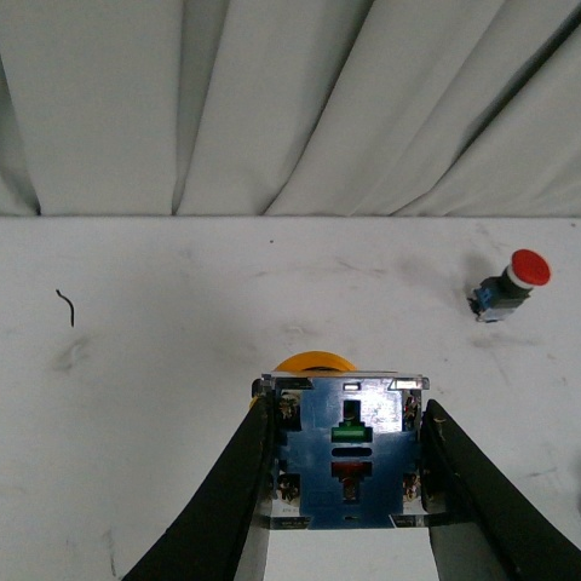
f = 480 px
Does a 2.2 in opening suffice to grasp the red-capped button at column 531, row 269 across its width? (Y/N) Y.
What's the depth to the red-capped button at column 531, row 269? Approx. 41.9 cm.
